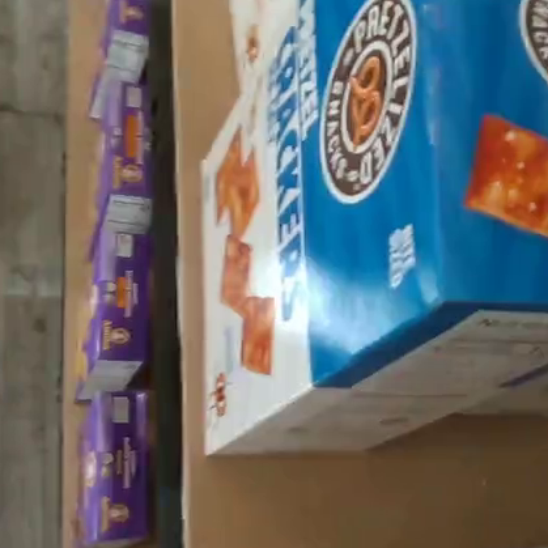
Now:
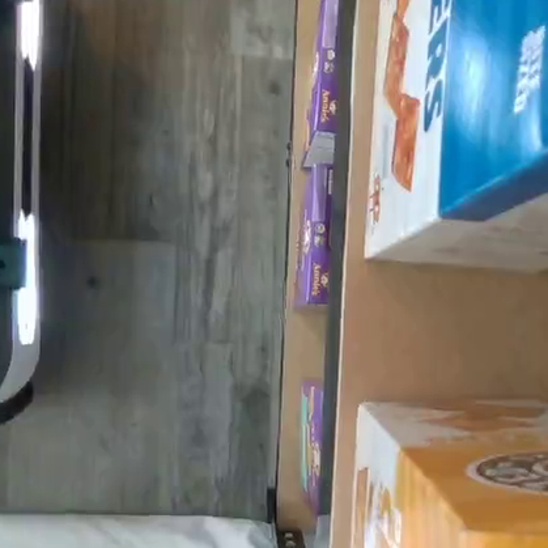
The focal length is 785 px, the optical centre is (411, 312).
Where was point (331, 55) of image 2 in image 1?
[111, 286]
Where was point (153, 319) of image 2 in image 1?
out of view
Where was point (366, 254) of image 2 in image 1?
[208, 450]
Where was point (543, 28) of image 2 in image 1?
[410, 225]
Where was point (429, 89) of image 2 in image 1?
[285, 287]
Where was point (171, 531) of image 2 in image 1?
out of view
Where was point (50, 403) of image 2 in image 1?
out of view
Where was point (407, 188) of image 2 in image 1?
[265, 373]
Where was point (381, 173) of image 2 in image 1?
[225, 370]
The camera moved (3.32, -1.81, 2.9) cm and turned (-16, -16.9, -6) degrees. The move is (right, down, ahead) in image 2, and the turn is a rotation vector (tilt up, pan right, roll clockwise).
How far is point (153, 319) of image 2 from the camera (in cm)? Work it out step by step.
Same point in image 1: out of view, so can't triangulate
Estimated depth ≈ 100.1 cm
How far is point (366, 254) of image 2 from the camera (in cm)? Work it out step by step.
Same point in image 1: (208, 450)
Lens distortion: small
With the camera's turn undone = (208, 450) rotated by (16, 16.9, 6) degrees = (444, 218)
Parallax in x = 444 - 366 = 78 px
Pixels from centre = 444 - 411 = 33 px
Depth = (focal length × move right - pixels from centre × move ahead) / parallax = (785 × 3.32 - 33 × 2.9) / 78 = (2606.2 - 95.7) / 78 = 2510.5 / 78 = 32.2 cm
